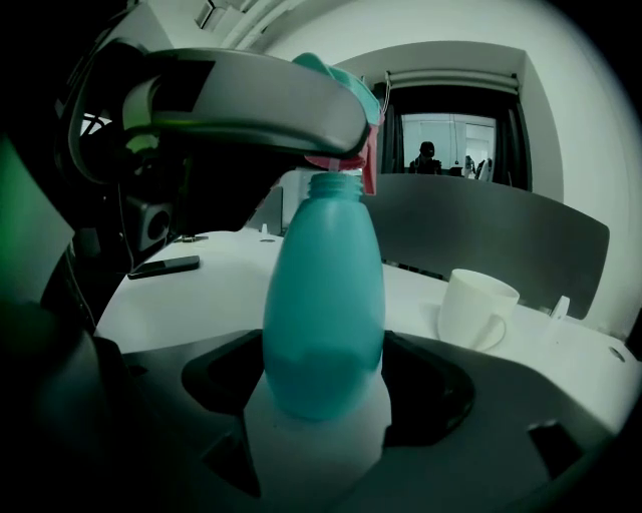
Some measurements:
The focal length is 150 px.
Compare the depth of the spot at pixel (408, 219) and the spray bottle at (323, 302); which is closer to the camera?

spray bottle at (323, 302)

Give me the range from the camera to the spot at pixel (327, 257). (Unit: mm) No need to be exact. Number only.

61

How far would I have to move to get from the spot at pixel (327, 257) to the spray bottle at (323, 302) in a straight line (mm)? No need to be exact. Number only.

18

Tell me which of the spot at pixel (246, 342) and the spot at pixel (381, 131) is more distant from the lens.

spot at pixel (381, 131)

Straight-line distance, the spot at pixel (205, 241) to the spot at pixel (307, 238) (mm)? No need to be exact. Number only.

686

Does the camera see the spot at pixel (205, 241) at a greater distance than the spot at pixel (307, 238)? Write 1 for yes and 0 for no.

1

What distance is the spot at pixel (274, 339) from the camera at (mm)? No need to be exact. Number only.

65

